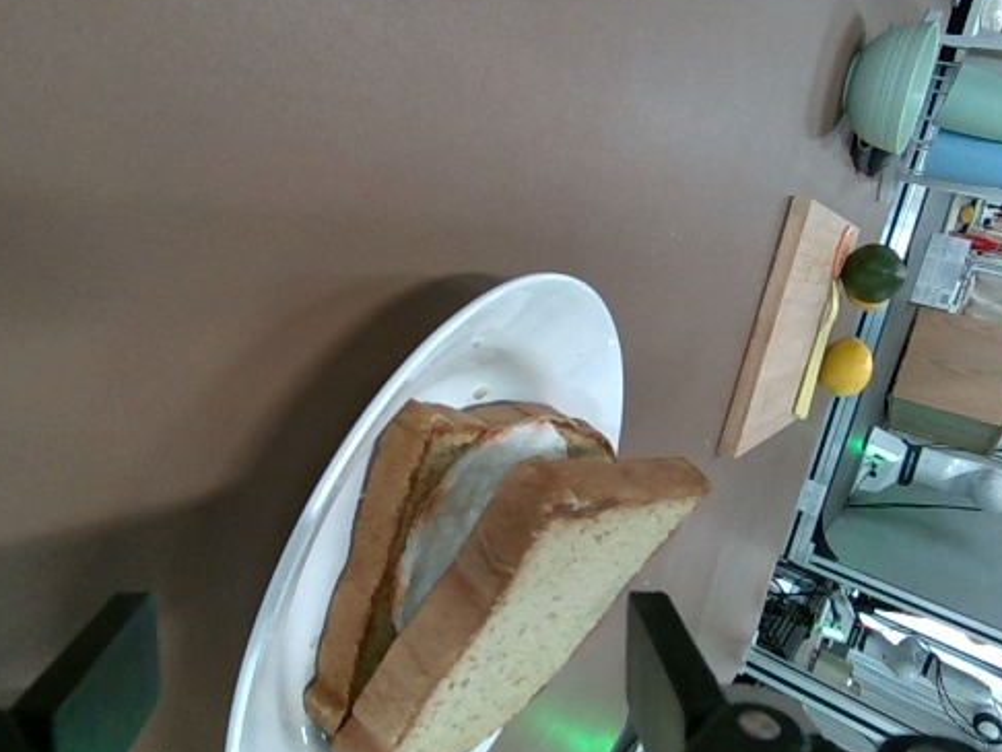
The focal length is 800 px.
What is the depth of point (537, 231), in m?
0.309
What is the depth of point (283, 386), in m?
0.215
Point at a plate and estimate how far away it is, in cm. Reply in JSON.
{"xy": [530, 340], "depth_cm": 28.4}
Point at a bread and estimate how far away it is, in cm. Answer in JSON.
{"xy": [572, 526], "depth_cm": 22.0}
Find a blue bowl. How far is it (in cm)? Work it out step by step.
Pixel: (887, 81)
Edge pixels: (869, 143), (904, 26)
Span in the image = √((904 − 869)² + (143 − 26)²) = 122 px
True span ≈ 9.9 cm
Distance from the camera = focal length × true span / span in the image = 800 × 9.9 / 122 = 64.9 cm
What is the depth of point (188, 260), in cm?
17.9
